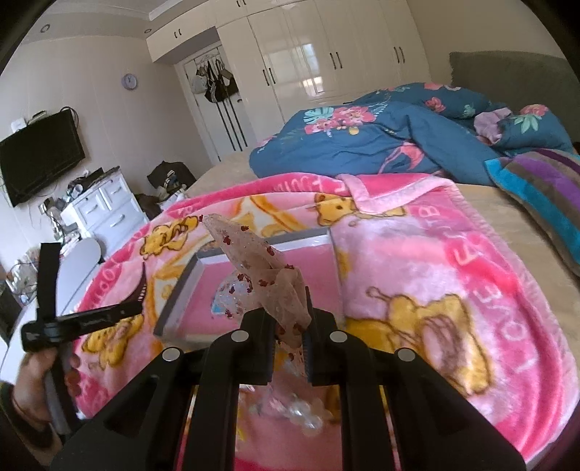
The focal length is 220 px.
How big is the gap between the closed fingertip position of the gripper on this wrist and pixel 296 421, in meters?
0.18

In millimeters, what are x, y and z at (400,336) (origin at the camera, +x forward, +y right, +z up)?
(234, 140, -124)

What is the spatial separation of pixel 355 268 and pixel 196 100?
359.3cm

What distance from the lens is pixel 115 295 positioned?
1.556 ft

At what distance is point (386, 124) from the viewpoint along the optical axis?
0.51 meters

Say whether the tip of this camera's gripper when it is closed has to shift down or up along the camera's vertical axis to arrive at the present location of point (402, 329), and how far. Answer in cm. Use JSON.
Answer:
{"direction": "down", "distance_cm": 8.0}

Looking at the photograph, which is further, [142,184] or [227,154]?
[227,154]

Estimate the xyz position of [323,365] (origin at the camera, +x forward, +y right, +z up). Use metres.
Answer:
(0.064, 0.012, -0.042)

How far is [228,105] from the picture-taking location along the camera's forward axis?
282.0 centimetres

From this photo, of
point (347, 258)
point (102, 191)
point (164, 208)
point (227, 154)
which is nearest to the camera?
point (347, 258)

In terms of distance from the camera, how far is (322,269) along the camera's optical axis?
38.1 cm

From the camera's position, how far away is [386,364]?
0.206ft

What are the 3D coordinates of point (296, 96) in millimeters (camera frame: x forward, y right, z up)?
(2221, 98, 1647)

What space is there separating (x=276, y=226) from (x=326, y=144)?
0.875ft

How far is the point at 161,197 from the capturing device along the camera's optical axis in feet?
5.79

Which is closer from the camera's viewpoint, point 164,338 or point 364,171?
point 164,338

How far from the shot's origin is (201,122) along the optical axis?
2969 mm

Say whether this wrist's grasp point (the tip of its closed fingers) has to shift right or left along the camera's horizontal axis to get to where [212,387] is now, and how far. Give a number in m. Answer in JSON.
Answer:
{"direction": "left", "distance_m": 0.022}

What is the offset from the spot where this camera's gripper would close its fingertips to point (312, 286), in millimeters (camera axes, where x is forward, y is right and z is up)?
(222, 38, -41)

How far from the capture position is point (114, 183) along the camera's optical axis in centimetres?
124.2

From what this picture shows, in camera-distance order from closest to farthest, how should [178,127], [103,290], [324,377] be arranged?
[324,377]
[103,290]
[178,127]

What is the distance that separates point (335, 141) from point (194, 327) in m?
0.55

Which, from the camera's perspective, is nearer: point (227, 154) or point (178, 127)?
point (178, 127)

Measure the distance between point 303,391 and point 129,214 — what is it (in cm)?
172.0

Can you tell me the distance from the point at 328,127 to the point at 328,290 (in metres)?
0.47

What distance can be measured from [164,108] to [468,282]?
3.30 meters

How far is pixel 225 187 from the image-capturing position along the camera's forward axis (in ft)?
3.29
